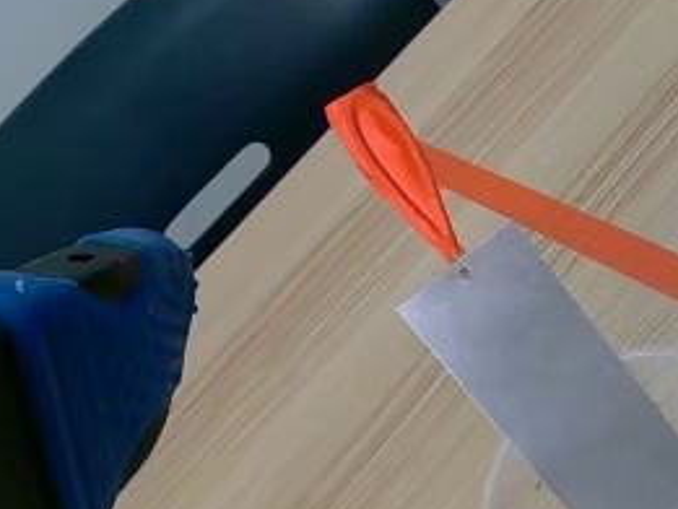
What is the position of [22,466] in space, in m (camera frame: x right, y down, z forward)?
(-0.029, 0.020, 0.097)

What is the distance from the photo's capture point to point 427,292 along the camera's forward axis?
30.5 cm

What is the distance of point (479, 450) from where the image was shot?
435mm

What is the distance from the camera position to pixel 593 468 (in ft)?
1.05

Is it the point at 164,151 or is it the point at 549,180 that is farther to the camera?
the point at 164,151

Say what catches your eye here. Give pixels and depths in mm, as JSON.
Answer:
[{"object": "plate", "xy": [575, 414], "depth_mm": 316}]

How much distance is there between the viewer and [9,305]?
96mm

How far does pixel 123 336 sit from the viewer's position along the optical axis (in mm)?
110

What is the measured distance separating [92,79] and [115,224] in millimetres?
107

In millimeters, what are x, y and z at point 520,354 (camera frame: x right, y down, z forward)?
(56, 31, 310)

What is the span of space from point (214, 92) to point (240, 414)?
0.32 meters

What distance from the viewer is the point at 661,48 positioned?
1.743ft

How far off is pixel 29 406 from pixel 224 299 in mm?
514

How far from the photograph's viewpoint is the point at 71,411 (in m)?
0.10

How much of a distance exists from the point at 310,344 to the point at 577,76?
206 millimetres

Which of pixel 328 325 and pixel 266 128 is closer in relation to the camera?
pixel 328 325

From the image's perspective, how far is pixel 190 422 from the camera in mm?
558
